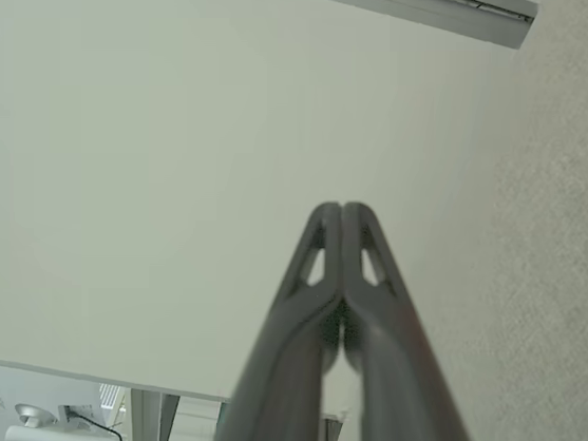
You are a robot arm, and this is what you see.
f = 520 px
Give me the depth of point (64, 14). I'd estimate 67.8 centimetres.
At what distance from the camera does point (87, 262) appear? That's 98.3 centimetres.
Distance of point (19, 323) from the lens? Its depth is about 112.3 centimetres.
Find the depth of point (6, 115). Estimated at 78.9 centimetres.
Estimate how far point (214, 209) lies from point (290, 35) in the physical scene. Straight line: 33.0 centimetres.
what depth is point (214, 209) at Around 87.3 centimetres.
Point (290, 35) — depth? Estimated at 66.2 centimetres.
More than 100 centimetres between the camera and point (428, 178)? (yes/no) no
